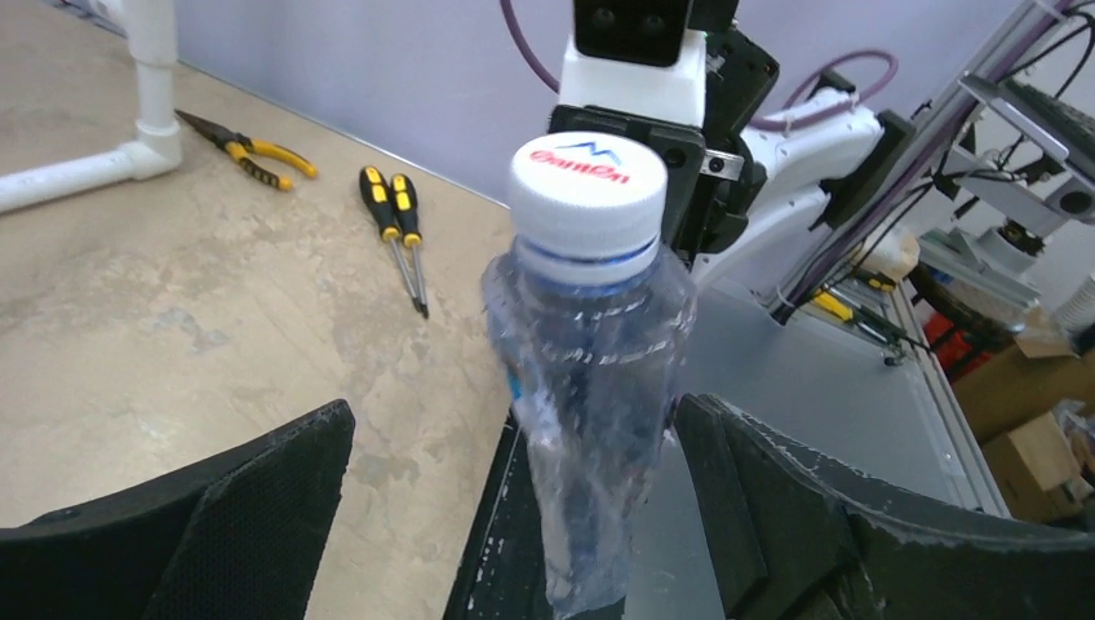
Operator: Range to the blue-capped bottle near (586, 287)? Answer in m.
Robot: 0.104 meters
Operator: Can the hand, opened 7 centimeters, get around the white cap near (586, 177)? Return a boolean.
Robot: true
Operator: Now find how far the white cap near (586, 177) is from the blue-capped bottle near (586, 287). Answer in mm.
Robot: 20 millimeters
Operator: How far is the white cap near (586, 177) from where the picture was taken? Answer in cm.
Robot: 10.1 centimeters
